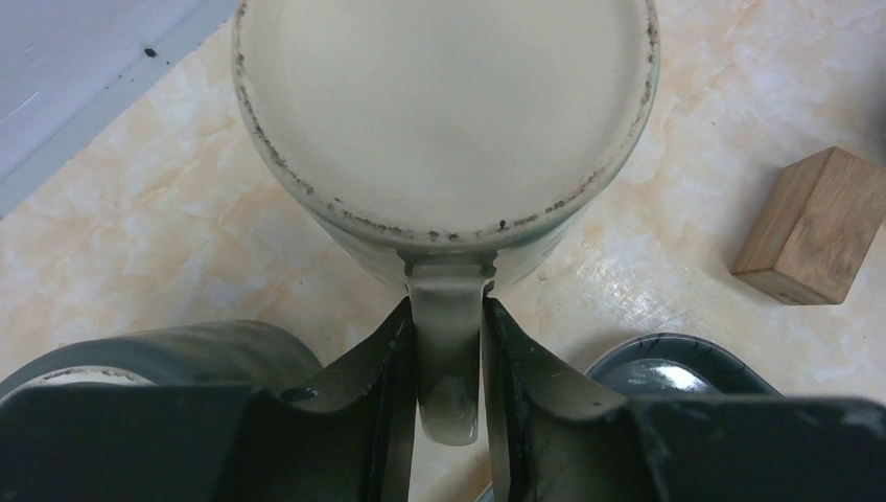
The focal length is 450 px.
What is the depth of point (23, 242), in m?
0.215
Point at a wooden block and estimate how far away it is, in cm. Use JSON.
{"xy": [811, 224], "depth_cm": 18.0}
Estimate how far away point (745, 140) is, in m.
0.216
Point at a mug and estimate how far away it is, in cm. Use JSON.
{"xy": [444, 115], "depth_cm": 8.0}
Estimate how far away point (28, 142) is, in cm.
22.9
